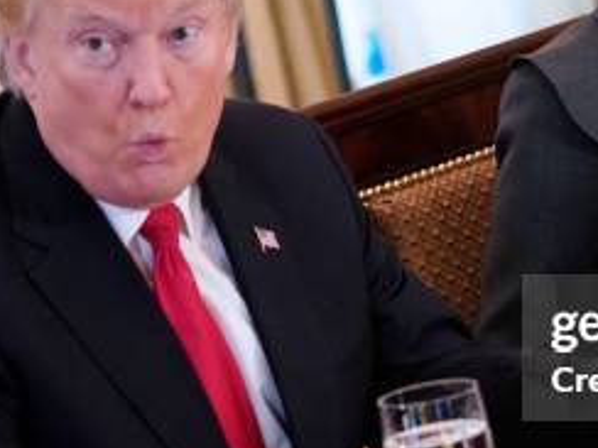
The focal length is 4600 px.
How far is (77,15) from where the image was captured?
435cm

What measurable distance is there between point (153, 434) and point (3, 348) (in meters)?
0.17

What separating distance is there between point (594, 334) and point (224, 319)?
717mm

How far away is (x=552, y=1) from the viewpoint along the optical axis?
11.8 metres

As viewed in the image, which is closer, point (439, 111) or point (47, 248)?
point (47, 248)

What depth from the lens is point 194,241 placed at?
15.3 feet

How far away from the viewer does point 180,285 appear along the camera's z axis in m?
4.53

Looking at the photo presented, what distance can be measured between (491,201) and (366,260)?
0.52m

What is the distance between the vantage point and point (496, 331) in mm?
5102

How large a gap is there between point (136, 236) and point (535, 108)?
84 centimetres

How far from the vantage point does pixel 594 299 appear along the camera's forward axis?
208 inches

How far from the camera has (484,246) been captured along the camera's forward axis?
5.35 metres

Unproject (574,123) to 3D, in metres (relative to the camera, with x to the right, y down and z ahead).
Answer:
(0.32, -0.11, 5.26)

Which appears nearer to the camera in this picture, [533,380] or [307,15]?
[533,380]

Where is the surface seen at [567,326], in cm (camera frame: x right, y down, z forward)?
(30, 12, 517)

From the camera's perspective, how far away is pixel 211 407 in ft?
14.5

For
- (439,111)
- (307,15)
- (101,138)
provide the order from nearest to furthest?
1. (101,138)
2. (439,111)
3. (307,15)

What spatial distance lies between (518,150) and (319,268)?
0.56m

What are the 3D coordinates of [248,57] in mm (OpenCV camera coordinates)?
(-118, -391, 10814)

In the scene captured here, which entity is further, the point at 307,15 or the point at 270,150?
the point at 307,15

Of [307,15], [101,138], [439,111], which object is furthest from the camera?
[307,15]

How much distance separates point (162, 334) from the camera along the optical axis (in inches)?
174

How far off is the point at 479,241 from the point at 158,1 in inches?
42.5
